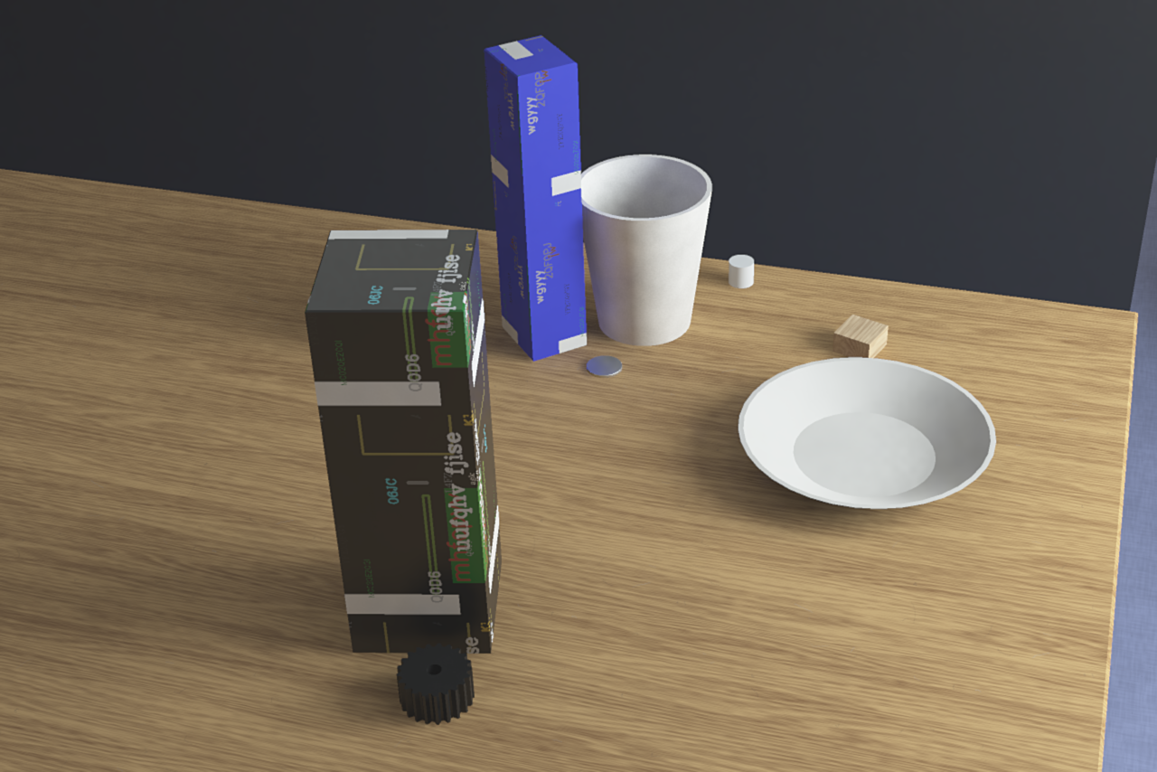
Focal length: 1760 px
How far does the camera sit from the box at (408, 436)?
Options: 1.63 m | 0.83 m | 0.42 m | 3.23 m
Answer:
0.83 m
closer to camera: the point at (671, 53) or the gear at (436, 683)?
Options: the point at (671, 53) | the gear at (436, 683)
Answer:
the gear at (436, 683)
Which is further into the scene, the point at (882, 428) or the point at (1154, 11)?
Options: the point at (882, 428) | the point at (1154, 11)
Answer:
the point at (1154, 11)
How far into the scene is the cap at (741, 271), counting from the camera?
Options: 1.18 m | 0.70 m
Answer:
1.18 m
How far do you reckon the point at (851, 271) is from the block at (860, 337)?
Options: 0.75 m | 0.50 m
Answer:
0.50 m
what is distance between the box at (408, 436) and the point at (882, 428)
Options: 0.34 m | 1.10 m | 0.61 m
Answer:
0.34 m
Is the block at (860, 337) at less than 0.6 m from the camera?
Options: No | Yes
Answer:
No
Guess how far the point at (436, 573) is from the lens.
Options: 0.45 m | 0.87 m | 1.68 m
Answer:
0.87 m
